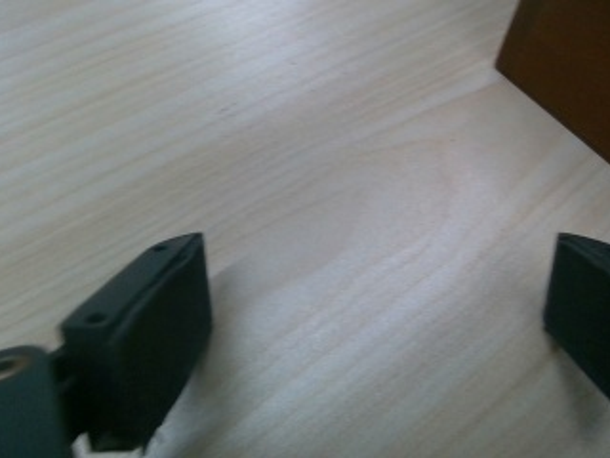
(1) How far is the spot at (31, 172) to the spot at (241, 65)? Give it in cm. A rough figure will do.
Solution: About 8 cm.
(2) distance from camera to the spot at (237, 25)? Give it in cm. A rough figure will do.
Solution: About 16 cm.
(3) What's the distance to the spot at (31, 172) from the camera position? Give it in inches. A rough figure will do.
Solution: About 5 in.
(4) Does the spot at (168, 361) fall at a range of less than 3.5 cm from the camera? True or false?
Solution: False.
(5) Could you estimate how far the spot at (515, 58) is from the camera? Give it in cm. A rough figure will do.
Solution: About 13 cm.
